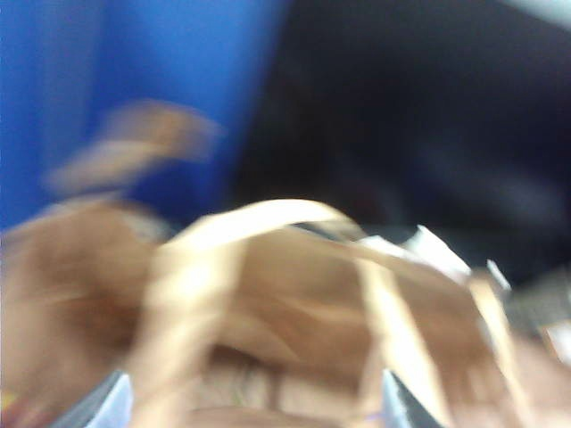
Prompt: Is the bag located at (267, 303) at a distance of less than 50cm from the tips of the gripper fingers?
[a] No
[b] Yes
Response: b

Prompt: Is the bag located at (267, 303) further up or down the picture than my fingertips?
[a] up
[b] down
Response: a

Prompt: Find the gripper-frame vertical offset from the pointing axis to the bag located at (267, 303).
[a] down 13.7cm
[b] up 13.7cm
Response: a

